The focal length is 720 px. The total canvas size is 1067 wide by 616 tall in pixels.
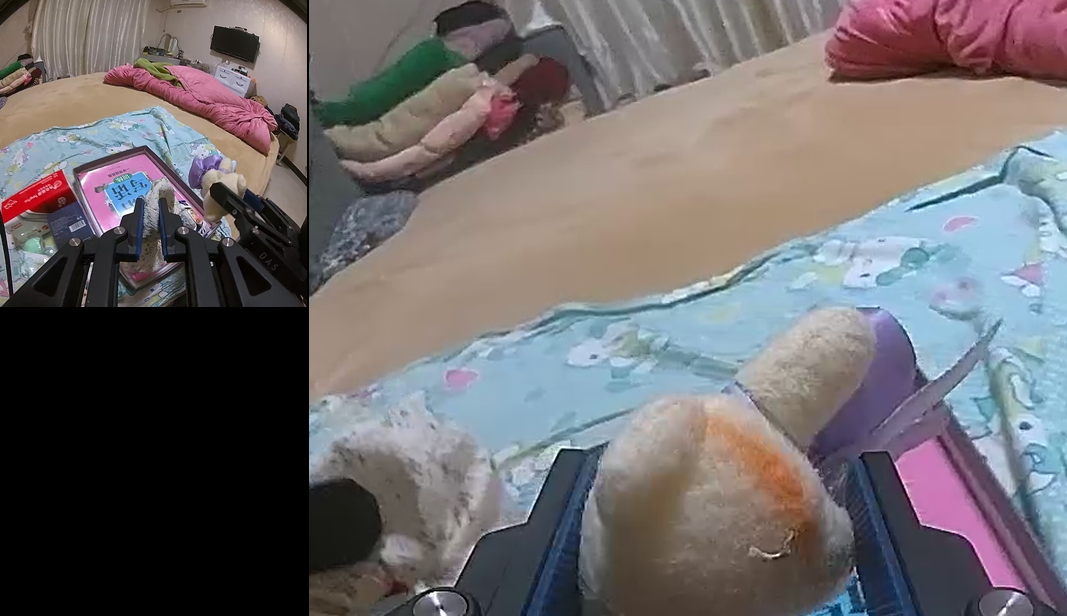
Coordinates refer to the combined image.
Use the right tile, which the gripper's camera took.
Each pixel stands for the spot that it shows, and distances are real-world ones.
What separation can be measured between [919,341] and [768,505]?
385 millimetres

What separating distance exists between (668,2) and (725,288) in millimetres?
2385

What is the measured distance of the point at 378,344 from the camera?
856mm

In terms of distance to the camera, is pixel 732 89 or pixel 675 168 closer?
pixel 675 168

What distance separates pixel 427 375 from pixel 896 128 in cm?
62.3

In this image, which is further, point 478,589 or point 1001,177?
point 1001,177

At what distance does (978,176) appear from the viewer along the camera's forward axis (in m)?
0.63

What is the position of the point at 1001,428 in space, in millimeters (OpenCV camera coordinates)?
(162, 64, 347)

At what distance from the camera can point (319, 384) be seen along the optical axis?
81.6 cm

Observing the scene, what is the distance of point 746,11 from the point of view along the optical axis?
2.74 meters

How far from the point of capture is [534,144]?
1802 mm

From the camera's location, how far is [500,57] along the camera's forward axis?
7.787ft

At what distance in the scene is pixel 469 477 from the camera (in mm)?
157

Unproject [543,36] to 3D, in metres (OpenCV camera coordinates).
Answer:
(-0.556, -1.019, 2.578)

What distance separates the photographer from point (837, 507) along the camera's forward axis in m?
0.11

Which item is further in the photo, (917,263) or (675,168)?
(675,168)

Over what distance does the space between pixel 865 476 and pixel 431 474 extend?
9.4cm
